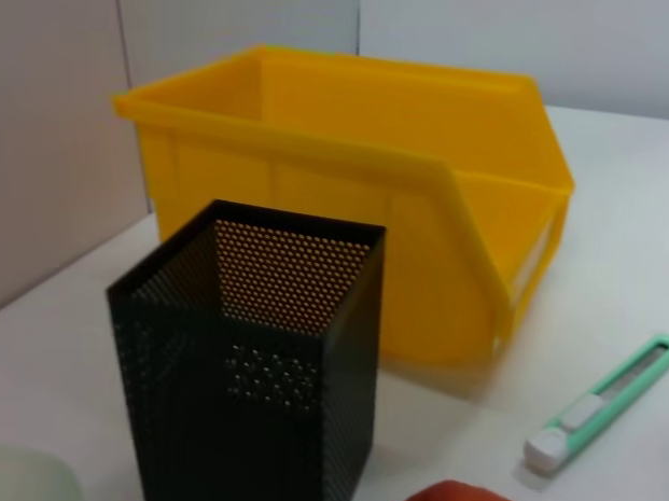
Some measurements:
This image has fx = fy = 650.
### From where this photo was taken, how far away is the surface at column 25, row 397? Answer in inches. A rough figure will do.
13

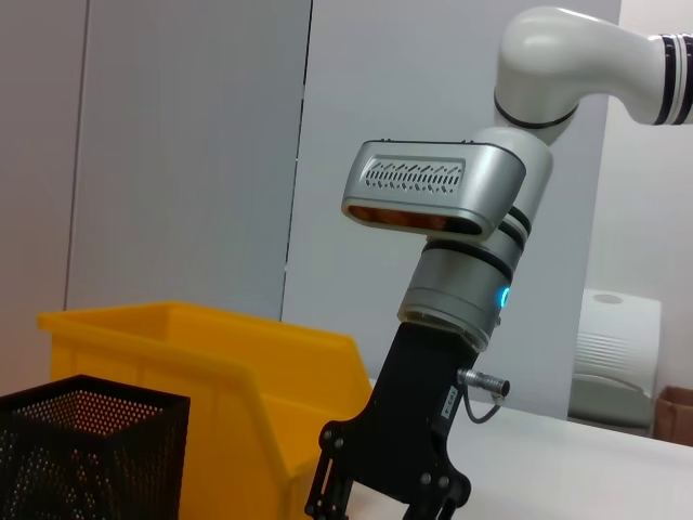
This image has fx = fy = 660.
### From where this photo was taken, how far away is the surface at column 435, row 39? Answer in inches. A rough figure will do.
35

